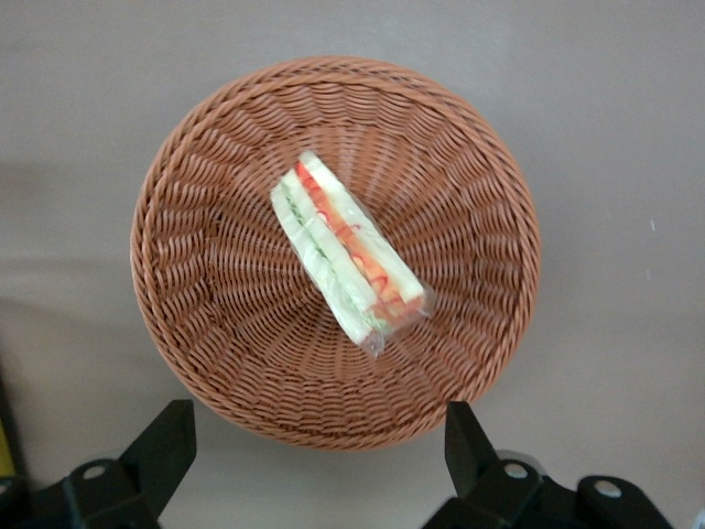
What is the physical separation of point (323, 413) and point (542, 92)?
0.309 m

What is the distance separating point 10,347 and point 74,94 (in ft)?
0.779

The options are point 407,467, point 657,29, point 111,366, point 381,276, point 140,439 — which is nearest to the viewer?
point 140,439

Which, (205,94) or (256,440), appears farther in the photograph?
(256,440)

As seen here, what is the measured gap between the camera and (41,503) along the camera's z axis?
0.100 m

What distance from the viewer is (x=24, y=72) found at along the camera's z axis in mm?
319

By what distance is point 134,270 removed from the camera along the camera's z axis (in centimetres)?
30.6

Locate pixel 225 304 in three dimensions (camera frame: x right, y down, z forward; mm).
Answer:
(-110, 29, 362)

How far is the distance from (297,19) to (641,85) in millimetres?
261

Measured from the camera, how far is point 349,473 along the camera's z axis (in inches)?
16.92

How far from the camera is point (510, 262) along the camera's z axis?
314 millimetres

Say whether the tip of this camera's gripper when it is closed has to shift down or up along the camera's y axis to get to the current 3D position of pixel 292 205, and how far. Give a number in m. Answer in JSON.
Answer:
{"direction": "up", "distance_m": 0.098}

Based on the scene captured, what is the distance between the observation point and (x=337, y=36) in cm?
31.0

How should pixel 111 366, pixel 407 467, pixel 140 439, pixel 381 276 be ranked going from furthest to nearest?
pixel 407 467
pixel 111 366
pixel 381 276
pixel 140 439

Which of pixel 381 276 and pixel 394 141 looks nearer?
pixel 381 276

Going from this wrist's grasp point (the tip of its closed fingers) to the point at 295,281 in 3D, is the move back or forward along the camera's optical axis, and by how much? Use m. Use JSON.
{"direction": "forward", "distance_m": 0.188}

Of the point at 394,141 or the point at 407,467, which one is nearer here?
the point at 394,141

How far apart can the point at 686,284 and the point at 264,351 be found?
14.57 inches

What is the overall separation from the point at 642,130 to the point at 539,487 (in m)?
0.333

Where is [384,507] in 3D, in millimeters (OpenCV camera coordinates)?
(31, 247, 443)

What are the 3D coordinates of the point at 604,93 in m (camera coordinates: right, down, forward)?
(0.188, -0.134, 0.321)

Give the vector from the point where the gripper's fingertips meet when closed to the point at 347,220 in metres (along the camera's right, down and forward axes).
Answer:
(0.007, -0.083, 0.107)

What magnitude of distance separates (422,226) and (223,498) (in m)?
0.347

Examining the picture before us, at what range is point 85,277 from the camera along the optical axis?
36.7 cm

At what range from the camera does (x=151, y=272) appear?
12.08 inches

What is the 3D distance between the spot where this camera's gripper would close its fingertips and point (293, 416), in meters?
0.208

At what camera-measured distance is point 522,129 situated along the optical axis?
0.329m
